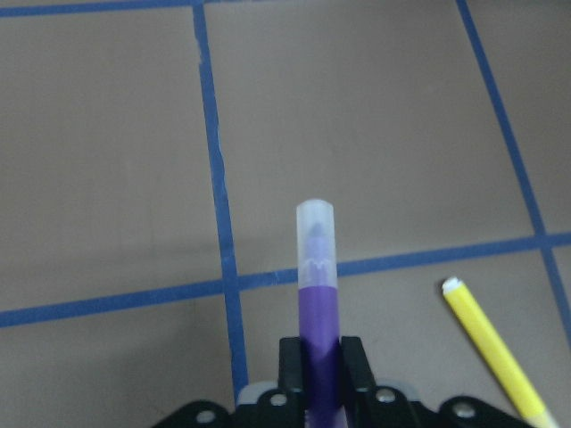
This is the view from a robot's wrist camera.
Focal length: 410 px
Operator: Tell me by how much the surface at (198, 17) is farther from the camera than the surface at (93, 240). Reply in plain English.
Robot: Looks like 6.5 centimeters.
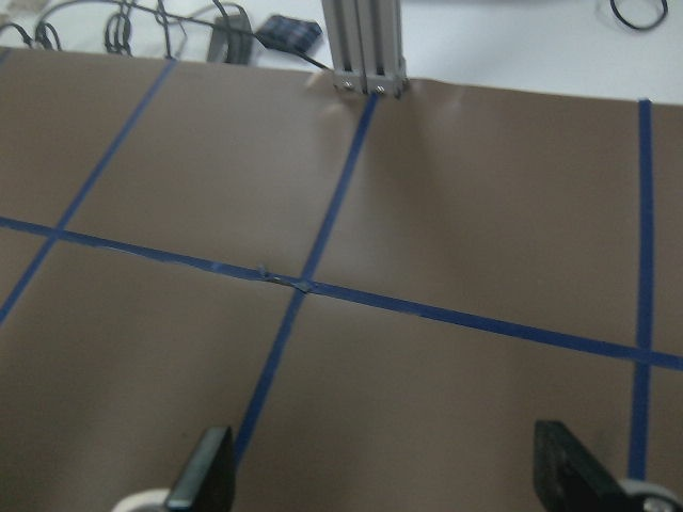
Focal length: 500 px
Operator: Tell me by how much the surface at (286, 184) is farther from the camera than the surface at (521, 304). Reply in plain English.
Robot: Looks like 8.9 centimeters.
